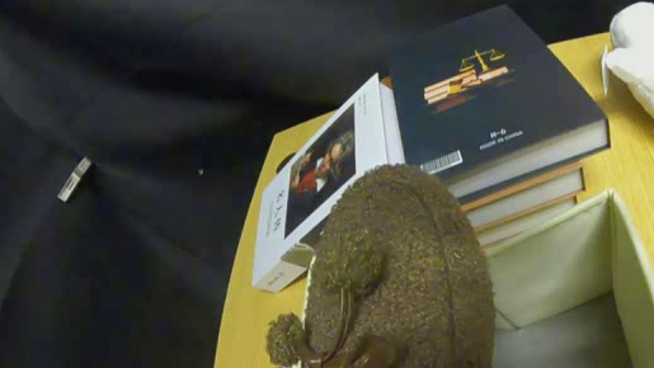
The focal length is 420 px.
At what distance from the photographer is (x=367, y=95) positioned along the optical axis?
479mm

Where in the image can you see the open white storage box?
(653, 322)

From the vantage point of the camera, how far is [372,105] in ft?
1.479

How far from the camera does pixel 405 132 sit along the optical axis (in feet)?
1.254

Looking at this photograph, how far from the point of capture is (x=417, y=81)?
0.434 metres

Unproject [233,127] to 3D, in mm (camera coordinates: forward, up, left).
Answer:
(862, 135, 203)

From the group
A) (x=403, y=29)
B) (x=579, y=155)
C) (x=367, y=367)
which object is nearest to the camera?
(x=367, y=367)

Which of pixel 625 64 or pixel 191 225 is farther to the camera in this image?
pixel 191 225

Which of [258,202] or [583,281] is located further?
[258,202]

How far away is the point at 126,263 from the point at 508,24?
2.998 ft

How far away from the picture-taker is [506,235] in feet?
1.218

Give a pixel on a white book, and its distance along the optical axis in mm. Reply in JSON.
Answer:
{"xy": [316, 183], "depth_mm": 485}

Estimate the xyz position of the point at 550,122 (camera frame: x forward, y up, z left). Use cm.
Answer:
(29.2, 6.0, -17.2)

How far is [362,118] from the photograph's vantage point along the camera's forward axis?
457 mm

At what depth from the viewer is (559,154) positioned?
29.6 cm

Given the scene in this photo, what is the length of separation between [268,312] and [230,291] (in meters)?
0.117

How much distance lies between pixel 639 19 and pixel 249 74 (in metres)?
0.626

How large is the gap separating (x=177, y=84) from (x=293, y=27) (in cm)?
27.1

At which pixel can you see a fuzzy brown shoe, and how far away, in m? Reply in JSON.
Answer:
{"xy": [391, 308], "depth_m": 0.126}

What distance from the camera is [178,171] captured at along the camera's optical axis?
94.6cm
